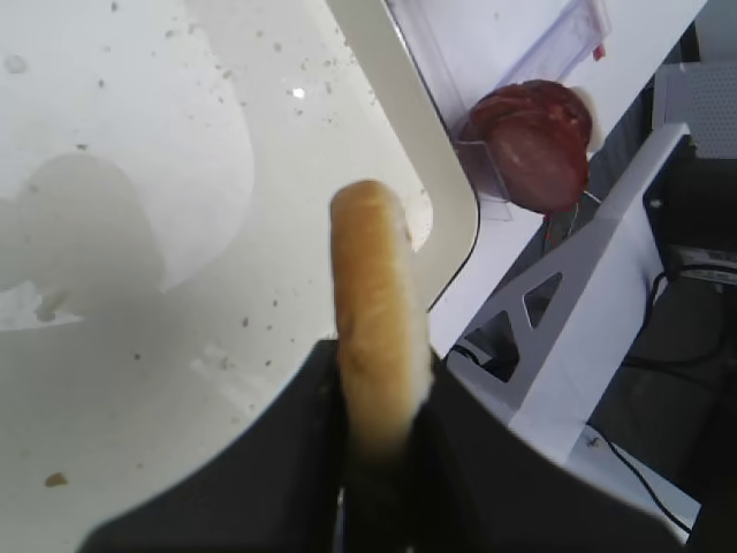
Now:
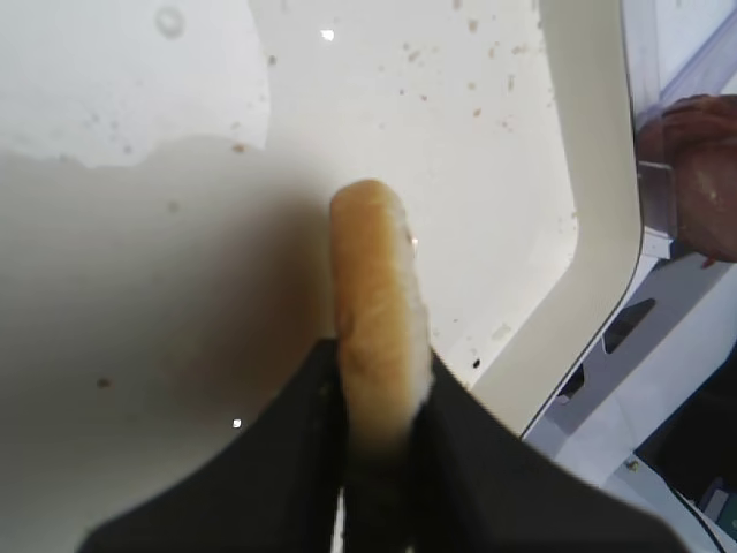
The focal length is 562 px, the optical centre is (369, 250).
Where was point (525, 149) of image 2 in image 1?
[356, 139]
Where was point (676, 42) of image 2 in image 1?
[501, 45]
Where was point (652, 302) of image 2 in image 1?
[560, 276]
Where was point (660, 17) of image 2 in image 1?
[477, 27]
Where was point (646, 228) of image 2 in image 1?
[482, 195]
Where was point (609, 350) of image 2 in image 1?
[534, 325]
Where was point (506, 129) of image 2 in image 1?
[332, 124]
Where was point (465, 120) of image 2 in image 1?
[290, 118]
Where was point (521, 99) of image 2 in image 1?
[342, 100]
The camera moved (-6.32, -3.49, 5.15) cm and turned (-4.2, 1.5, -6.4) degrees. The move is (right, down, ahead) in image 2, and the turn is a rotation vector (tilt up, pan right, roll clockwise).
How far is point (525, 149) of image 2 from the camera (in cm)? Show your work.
Same point in image 1: (356, 139)
Lens distortion: small
With the camera's turn undone = (356, 139) rotated by (4.2, -1.5, 6.4) degrees = (356, 94)
Disparity in x = 356 - 525 = -169 px
Pixels from centre = 356 - 369 = -13 px
Depth = (focal length * move right - pixels from centre * move ahead) / disparity = (562 * (-6.32) - (-13) * 5.15) / (-169) = (-3551.84 - (-66.95)) / (-169) = -3484.89 / (-169) = 20.6 cm
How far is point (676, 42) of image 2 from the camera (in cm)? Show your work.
Same point in image 1: (501, 45)
Lens distortion: small
With the camera's turn undone = (501, 45) rotated by (4.2, -1.5, 6.4) degrees = (514, 14)
Disparity in x = 514 - 676 = -162 px
Pixels from centre = 514 - 369 = 145 px
Depth = (focal length * move right - pixels from centre * move ahead) / disparity = (562 * (-6.32) - 145 * 5.15) / (-162) = (-3551.84 - 746.75) / (-162) = -4298.59 / (-162) = 26.5 cm
